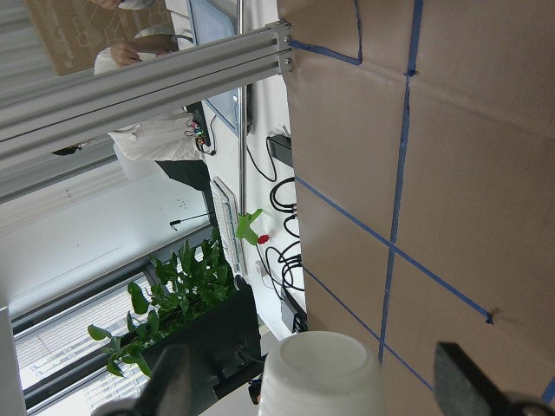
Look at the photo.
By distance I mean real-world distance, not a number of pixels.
Can you measure point (x=458, y=230) to point (x=401, y=200)? Round it. ~8 cm
Given point (x=319, y=263) and point (x=519, y=88), return the one farther from the camera. point (x=319, y=263)
Where along the depth axis is point (x=458, y=230), counting from the camera? Round it. ~46 cm
